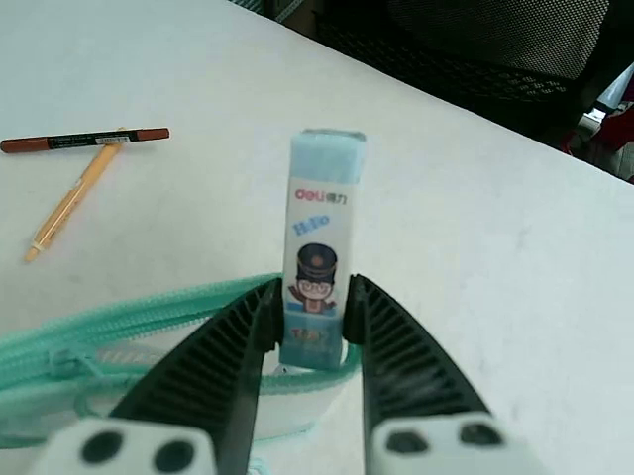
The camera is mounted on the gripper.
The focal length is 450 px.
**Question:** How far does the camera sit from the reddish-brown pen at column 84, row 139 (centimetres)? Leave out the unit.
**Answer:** 35.6

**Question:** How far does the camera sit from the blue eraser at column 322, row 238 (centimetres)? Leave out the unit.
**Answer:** 13.2

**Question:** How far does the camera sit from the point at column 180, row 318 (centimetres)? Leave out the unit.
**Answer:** 16.2

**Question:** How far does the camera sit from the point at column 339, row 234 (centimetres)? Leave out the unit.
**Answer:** 13.1

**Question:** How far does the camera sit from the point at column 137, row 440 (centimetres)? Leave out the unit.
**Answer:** 7.6

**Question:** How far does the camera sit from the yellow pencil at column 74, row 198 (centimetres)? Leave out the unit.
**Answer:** 34.2

